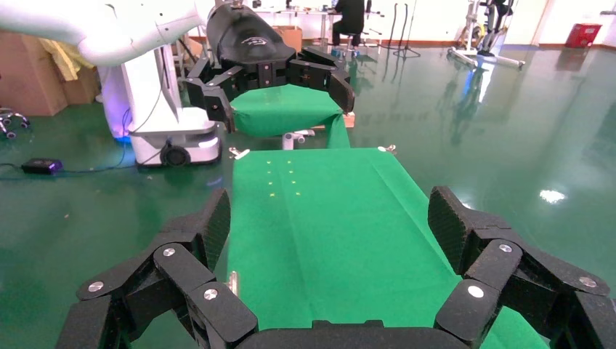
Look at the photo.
From this vantage point, how far off is pixel x=411, y=162?
(a) 4.23 metres (b) 0.62 metres (c) 2.24 metres (d) 1.18 metres
-> c
From this vantage point, how far off is pixel x=7, y=117?
(a) 1.10 metres (b) 0.50 metres (c) 2.42 metres
-> c
From this vantage point, how far off is pixel x=445, y=279?
(a) 1.55 metres (b) 0.67 metres (c) 1.02 metres
-> b
From this vantage point, how far off is pixel x=420, y=155?
(a) 3.67 metres (b) 2.31 metres (c) 1.45 metres
-> b
From this vantage point, how far off is pixel x=82, y=230?
(a) 3.30 metres (b) 1.55 metres
-> b
From this vantage point, how far off is pixel x=57, y=325?
(a) 2.39 metres (b) 4.97 metres (c) 0.55 metres (d) 1.15 metres
-> d
